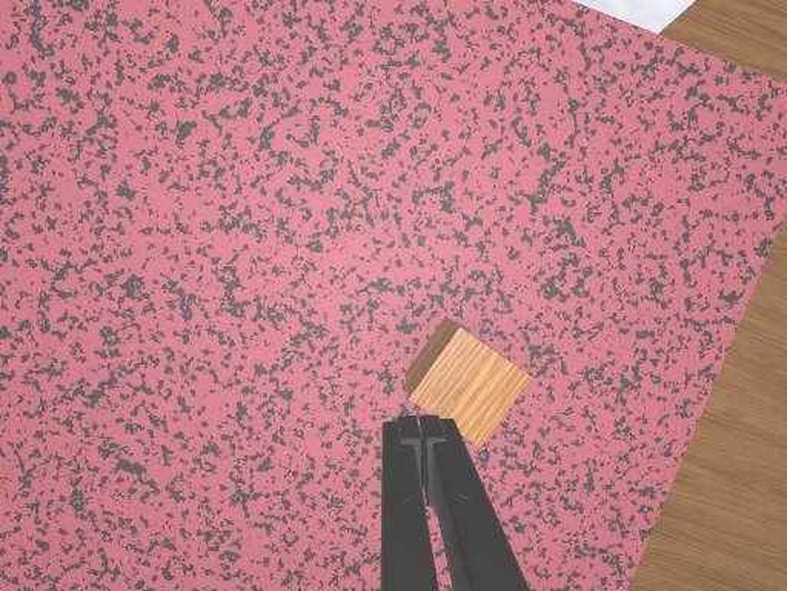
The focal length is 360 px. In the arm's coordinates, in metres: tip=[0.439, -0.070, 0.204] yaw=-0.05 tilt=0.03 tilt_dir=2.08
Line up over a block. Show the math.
Block: pixel (464, 380)
Where the gripper would land: (404, 358)
Offset right in the picture: about 0.032 m
Offset up in the picture: about -0.002 m
Picture right, in the arm's axes = (cos(yaw), sin(yaw)) = (cos(-0.05), sin(-0.05)) = (0.999, -0.050)
Picture up, in the arm's axes = (-sin(yaw), cos(yaw)) = (0.050, 0.999)
Move = offset right * picture right + offset up * picture up = 0.032 * (0.999, -0.050) + (-0.002) * (0.050, 0.999) = (0.032, -0.004) m
Target = tip + move = (0.439, -0.070) + (0.032, -0.004) = (0.471, -0.074) m
Distance to move = sqrt(0.032^2 + (-0.004)^2) = 0.032 m
Lined up before the move (within 0.02 m)? 0.032 >= 0.02, so no
